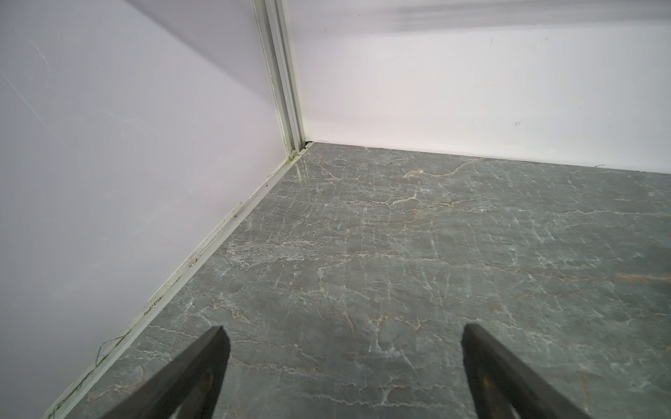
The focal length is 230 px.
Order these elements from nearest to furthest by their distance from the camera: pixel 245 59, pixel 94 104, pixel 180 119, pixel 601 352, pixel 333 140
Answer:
pixel 601 352 < pixel 94 104 < pixel 180 119 < pixel 245 59 < pixel 333 140

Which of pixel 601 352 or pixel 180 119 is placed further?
pixel 180 119

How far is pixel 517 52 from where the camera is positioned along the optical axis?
1.066 feet

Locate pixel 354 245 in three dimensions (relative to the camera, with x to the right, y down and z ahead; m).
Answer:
(0.018, 0.042, 0.269)

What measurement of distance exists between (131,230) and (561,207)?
49.5 cm

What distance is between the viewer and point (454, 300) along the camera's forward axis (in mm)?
211

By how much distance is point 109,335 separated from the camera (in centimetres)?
24.9

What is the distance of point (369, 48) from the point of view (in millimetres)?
382

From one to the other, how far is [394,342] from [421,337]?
0.023 m

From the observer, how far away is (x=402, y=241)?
0.268 m

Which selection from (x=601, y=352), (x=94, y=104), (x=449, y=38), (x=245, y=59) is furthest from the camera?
(x=245, y=59)

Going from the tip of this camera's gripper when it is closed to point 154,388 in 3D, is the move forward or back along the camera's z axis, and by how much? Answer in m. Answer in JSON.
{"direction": "back", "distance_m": 0.030}

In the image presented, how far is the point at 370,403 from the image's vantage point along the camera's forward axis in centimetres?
16.3

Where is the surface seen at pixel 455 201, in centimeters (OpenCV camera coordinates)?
(15.2, -0.5, 30.8)

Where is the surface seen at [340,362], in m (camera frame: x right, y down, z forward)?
(0.001, 0.114, 0.183)

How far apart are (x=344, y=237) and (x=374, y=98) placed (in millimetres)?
261

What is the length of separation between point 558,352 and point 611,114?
341mm

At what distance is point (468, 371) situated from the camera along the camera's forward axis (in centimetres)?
9.0

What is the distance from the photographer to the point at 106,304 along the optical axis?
9.60 inches

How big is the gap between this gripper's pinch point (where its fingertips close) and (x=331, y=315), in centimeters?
12.4

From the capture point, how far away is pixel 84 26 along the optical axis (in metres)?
0.204

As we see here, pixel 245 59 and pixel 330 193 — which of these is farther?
pixel 245 59

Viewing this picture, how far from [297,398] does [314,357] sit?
1.07 inches

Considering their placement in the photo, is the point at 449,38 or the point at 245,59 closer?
the point at 449,38

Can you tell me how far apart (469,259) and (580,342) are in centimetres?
9.2

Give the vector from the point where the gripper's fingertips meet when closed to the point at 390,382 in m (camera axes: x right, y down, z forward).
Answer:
(0.038, 0.068, 0.077)

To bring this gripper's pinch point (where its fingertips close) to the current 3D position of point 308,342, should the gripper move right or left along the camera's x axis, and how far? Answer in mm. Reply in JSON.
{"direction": "left", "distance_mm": 24}
